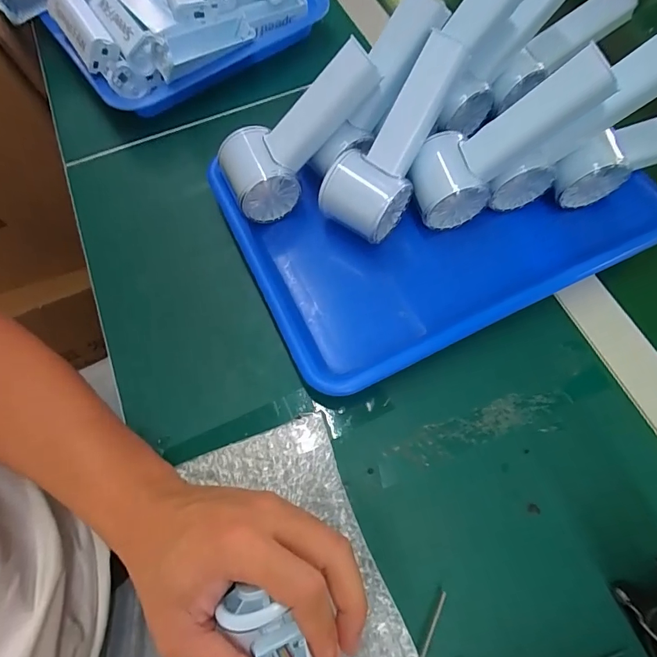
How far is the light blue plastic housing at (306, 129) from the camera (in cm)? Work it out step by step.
Edge pixels: (233, 193), (380, 77)
Real size ≈ 15.3 cm
Apparent size = √((380 - 233)² + (193 - 77)²) = 187 px
Focal length ≈ 410 px
Distance = focal length · real size / apparent size = 410 · 15.3 / 187 = 33.5 cm
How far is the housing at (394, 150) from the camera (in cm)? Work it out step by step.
Edge pixels: (456, 39), (345, 226)
Real size ≈ 17.1 cm
Apparent size = √((456 - 345)² + (226 - 39)²) = 217 px
Distance = focal length · real size / apparent size = 410 · 17.1 / 217 = 32.3 cm
